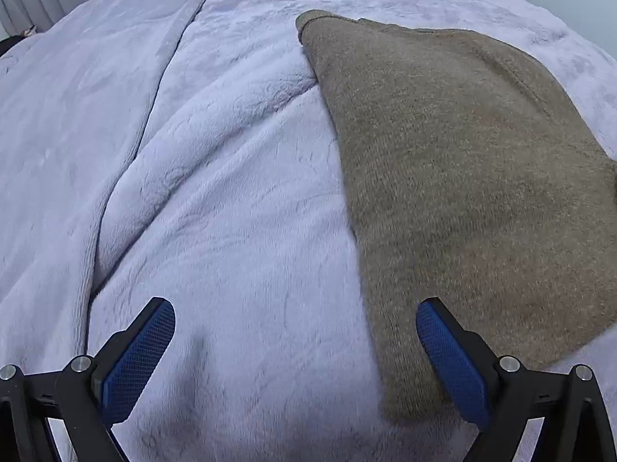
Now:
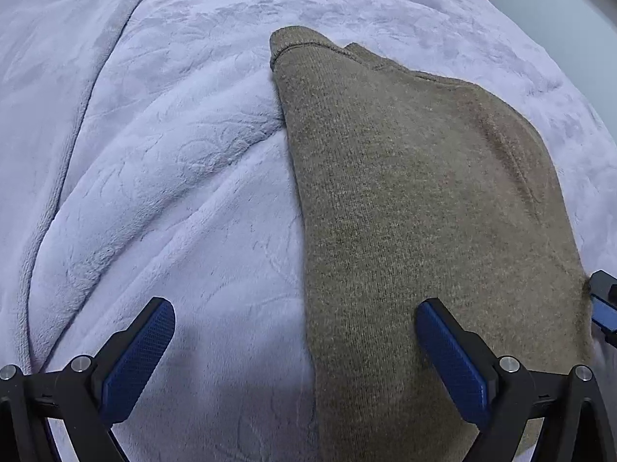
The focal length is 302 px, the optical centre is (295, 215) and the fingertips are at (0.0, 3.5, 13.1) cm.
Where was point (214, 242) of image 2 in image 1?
[266, 156]
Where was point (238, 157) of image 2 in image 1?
[282, 106]
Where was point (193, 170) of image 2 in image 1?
[247, 113]
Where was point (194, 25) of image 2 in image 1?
[236, 30]
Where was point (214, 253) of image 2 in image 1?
[267, 165]
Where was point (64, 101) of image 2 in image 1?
[136, 93]
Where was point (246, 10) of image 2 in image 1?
[275, 14]
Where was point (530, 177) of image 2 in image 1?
[530, 84]
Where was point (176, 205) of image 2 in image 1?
[234, 139]
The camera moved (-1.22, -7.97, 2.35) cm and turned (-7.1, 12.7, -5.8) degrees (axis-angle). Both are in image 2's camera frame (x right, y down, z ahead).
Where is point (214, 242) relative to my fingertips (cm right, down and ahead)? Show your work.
In image 1: (266, 156)
Lens distortion: small
Without the rotation = (266, 156) rotated by (7.1, -12.7, 5.8) degrees = (202, 106)
Parallax in y = 106 − 242 = -136 px
Pixels from centre = 106 − 215 = -109 px
Depth = (focal length × move down − pixels from centre × move ahead) / parallax = (302 × (-7.97) − (-109) × 2.35) / (-136) = (-2406.94 − (-256.15)) / (-136) = -2150.79 / (-136) = 15.8 cm
Right of the camera ≈ -4.4 cm
Down from the camera ≈ 1.5 cm
Offset = (right, down, depth) − fingertips = (-4.4, 1.5, 15.8) − (0.0, 3.5, 13.1) = (-4.4, -2.0, 2.7) cm
Would closing now pinch that exact spot? no
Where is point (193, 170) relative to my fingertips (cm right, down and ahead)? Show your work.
In image 1: (247, 113)
Lens distortion: small
Without the rotation = (247, 113) rotated by (7.1, -12.7, 5.8) degrees = (184, 53)
Parallax in y = 53 − 170 = -117 px
Pixels from centre = 53 − 215 = -162 px
Depth = (focal length × move down − pixels from centre × move ahead) / parallax = (302 × (-7.97) − (-162) × 2.35) / (-117) = (-2406.94 − (-380.7)) / (-117) = -2026.24 / (-117) = 17.3 cm
Right of the camera ≈ -6.2 cm
Down from the camera ≈ -2.7 cm
Offset = (right, down, depth) − fingertips = (-6.2, -2.7, 17.3) − (0.0, 3.5, 13.1) = (-6.2, -6.2, 4.2) cm
Would closing now pinch that exact spot? no
